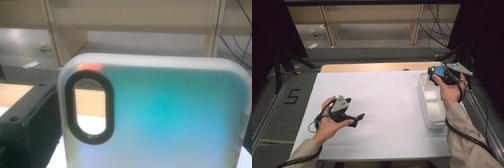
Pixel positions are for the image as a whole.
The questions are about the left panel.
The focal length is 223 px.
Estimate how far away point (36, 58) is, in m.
2.017
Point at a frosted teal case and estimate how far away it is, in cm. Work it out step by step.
Location: (155, 131)
Edge pixels: (62, 125), (246, 125)
Size in pixels = 246 - 62 = 184 px
True size: about 6.8 cm
Distance from the camera = focal length * true size / size in pixels = 223 * 6.8 / 184 = 8.2 cm
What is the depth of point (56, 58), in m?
1.822
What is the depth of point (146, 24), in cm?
156.9
